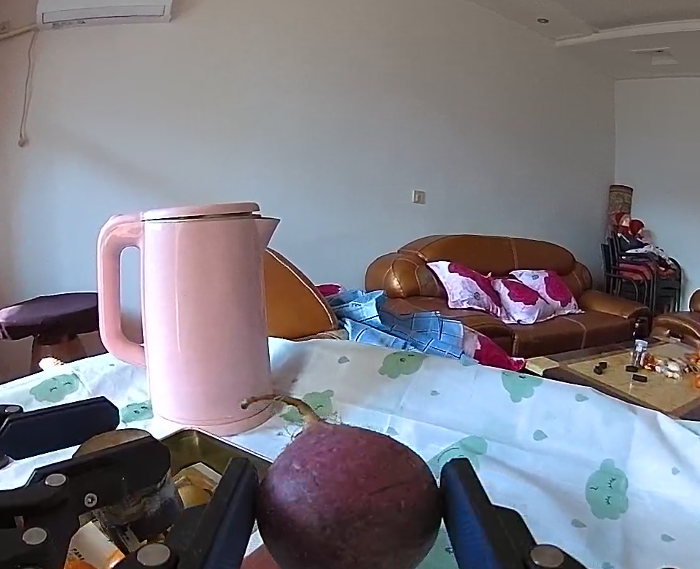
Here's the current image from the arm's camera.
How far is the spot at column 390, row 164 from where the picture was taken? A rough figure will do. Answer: 294 cm.
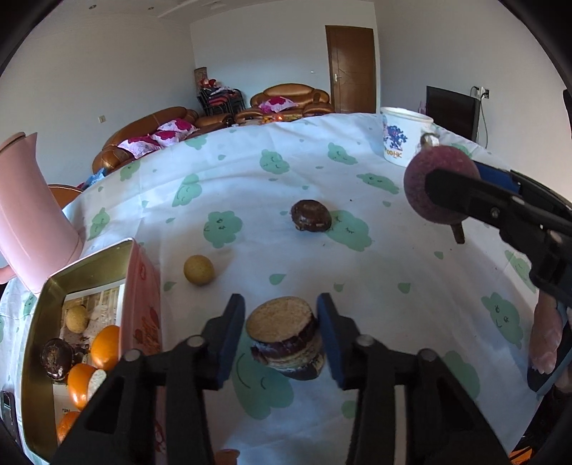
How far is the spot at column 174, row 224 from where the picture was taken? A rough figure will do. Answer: 26 cm.
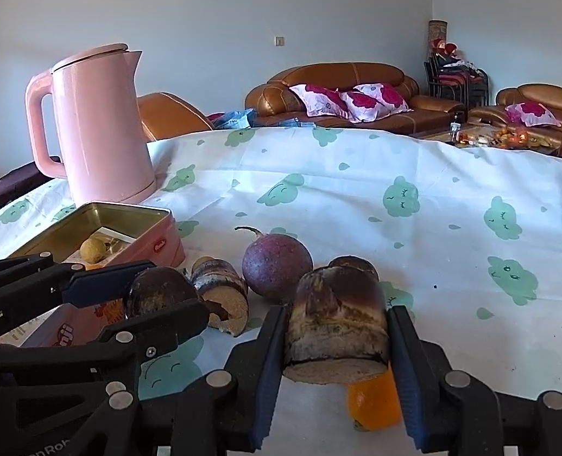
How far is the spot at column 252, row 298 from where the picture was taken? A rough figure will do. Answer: 25 cm.
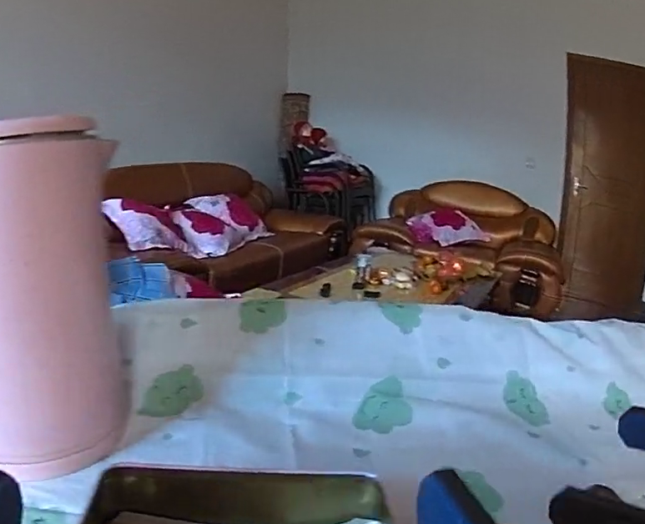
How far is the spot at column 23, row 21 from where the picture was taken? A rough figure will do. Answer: 221 cm.
